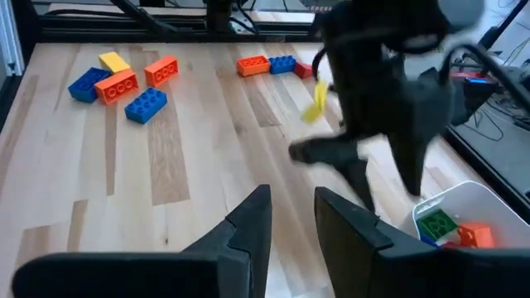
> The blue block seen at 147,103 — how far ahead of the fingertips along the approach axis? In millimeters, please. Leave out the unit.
330
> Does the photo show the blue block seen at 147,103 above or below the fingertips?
above
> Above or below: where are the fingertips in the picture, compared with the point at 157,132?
below
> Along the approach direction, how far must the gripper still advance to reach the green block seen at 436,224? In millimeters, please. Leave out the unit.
201
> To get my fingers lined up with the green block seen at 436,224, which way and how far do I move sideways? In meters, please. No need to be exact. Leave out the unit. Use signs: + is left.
-0.21
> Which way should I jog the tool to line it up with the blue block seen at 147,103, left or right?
left
